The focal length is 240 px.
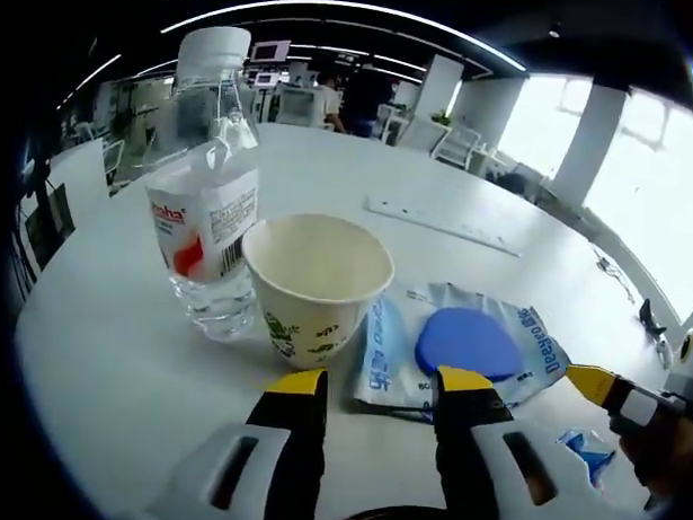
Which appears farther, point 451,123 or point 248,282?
point 451,123

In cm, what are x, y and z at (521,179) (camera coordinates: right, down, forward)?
(178.4, -86.6, 188.9)

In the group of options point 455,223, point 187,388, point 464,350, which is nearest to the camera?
point 187,388

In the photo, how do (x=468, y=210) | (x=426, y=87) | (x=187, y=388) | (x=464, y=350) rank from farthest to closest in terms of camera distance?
(x=426, y=87), (x=468, y=210), (x=464, y=350), (x=187, y=388)

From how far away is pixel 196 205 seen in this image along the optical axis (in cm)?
8.2

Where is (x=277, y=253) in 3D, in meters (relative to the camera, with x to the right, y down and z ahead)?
(-0.040, -0.004, 0.134)

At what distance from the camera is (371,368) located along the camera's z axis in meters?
0.138

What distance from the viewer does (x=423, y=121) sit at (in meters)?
1.588

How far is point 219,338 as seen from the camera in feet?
0.483

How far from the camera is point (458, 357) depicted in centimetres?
15.9

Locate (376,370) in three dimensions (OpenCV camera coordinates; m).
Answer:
(0.018, 0.070, 0.140)

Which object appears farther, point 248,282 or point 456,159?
point 456,159

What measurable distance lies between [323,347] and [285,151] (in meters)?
0.498

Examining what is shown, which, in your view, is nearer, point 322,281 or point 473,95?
point 322,281

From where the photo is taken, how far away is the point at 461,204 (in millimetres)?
470

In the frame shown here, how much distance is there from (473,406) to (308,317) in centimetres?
7.8

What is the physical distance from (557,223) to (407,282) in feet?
3.388

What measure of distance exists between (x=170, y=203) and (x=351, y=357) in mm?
146

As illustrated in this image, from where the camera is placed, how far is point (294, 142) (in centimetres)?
58.1

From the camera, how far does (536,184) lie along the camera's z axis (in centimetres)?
190.0

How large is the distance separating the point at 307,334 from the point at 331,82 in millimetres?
3007

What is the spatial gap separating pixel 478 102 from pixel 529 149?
2.073 meters

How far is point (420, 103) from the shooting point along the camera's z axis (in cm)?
396.4
